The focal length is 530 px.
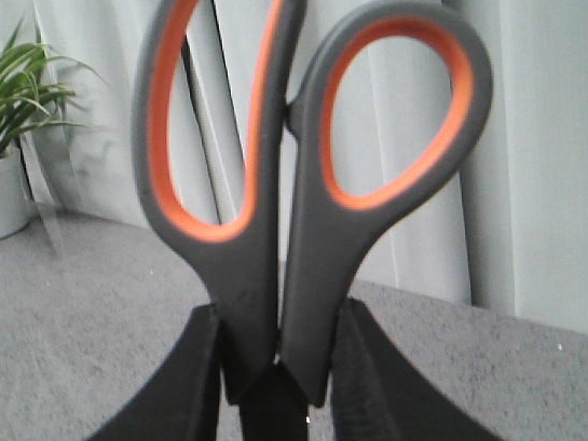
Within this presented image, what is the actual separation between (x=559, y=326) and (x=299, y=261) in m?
0.427

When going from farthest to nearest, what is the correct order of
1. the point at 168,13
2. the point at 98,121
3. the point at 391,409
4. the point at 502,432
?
the point at 98,121, the point at 502,432, the point at 168,13, the point at 391,409

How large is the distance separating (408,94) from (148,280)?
1.271 ft

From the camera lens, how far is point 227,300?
4.32 inches

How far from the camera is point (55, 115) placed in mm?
850

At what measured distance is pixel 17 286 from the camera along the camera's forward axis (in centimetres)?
69.4

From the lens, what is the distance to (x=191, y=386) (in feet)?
0.267

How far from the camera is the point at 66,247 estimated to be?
811 mm

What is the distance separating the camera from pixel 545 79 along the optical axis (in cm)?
39.7

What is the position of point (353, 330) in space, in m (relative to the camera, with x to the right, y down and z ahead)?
(0.011, 0.020, 0.098)

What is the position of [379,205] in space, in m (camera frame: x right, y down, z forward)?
(0.019, -0.003, 0.116)

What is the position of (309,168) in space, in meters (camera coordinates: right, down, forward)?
(0.003, -0.012, 0.117)

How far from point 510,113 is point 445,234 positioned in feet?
0.433

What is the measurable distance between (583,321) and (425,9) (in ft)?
1.394

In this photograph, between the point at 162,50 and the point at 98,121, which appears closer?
the point at 162,50

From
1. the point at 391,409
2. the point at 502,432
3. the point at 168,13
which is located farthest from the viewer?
the point at 502,432

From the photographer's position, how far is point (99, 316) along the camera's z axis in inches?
23.04

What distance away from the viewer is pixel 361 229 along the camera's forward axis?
114 mm

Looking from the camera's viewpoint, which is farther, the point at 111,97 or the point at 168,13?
the point at 111,97

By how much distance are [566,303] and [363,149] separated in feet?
0.761

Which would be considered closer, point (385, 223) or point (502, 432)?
point (385, 223)

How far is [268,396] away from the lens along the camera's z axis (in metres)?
0.116

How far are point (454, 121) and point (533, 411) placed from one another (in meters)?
0.323
